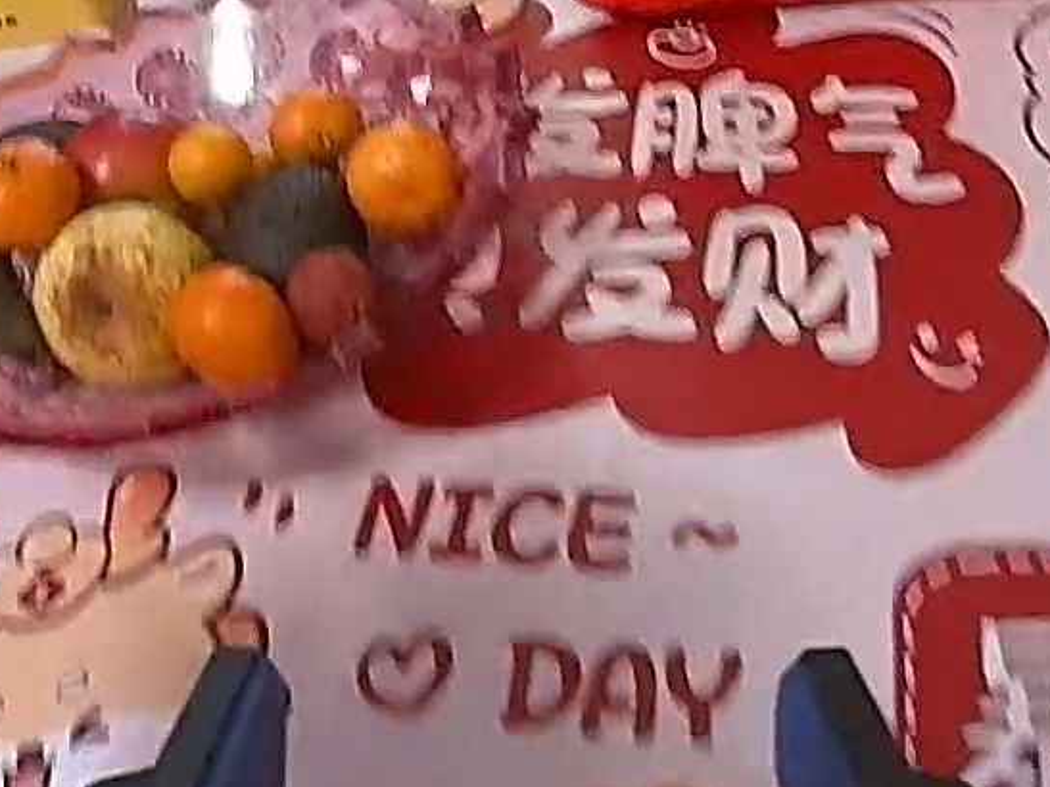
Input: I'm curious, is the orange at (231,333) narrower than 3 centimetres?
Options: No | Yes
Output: No
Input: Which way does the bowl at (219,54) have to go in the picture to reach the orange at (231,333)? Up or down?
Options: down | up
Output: down
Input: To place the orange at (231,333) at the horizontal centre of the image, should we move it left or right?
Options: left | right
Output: right
